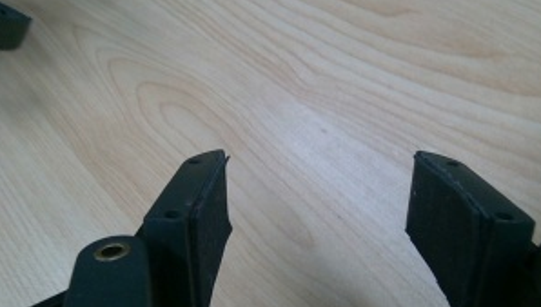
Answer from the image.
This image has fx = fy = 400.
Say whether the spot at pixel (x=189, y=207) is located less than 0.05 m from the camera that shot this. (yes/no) No.
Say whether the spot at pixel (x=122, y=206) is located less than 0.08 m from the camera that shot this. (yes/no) No.
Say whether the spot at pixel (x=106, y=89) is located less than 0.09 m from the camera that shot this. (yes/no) No.
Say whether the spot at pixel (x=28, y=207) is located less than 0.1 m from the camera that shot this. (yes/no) No.
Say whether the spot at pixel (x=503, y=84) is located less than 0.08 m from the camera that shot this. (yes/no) No.
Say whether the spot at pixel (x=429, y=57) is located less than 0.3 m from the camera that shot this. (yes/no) Yes.
